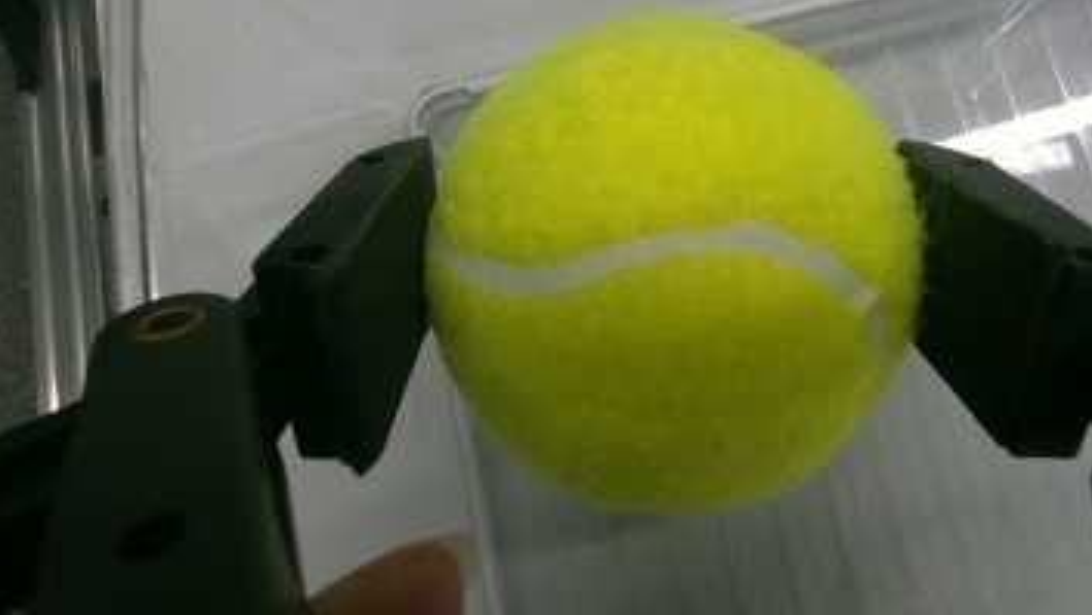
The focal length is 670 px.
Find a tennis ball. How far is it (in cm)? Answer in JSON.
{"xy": [675, 236], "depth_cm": 7.7}
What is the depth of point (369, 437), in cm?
8.0
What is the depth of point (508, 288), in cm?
8.4
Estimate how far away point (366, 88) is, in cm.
14.1
